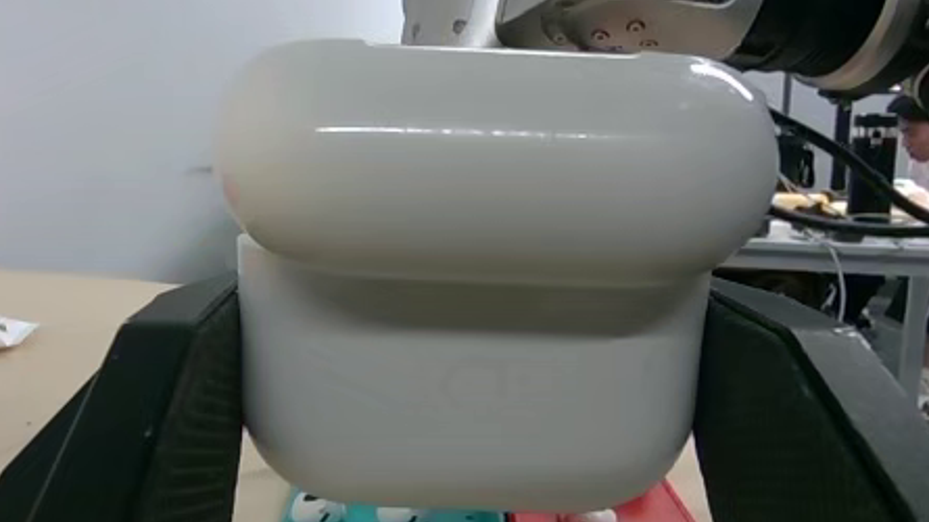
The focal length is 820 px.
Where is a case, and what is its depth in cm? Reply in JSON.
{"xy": [474, 270], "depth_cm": 7.8}
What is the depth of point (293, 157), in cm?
7.5
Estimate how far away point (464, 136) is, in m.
0.073
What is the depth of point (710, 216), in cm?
7.4
